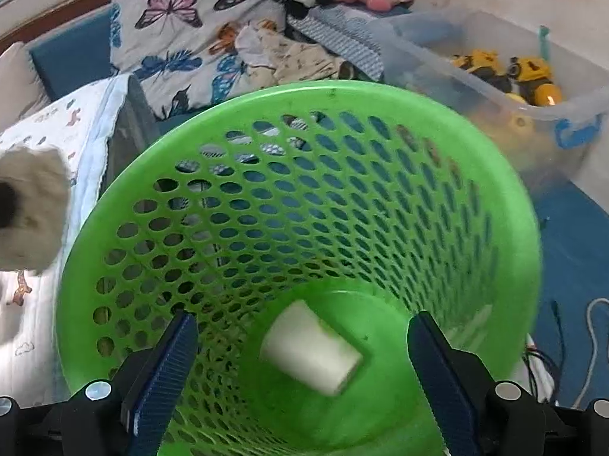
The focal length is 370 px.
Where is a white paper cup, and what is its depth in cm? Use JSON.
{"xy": [312, 353], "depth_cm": 31.0}
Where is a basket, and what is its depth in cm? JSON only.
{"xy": [300, 95], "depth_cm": 26.4}
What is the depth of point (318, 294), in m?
0.405
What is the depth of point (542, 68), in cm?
50.9
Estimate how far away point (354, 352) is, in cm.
31.1
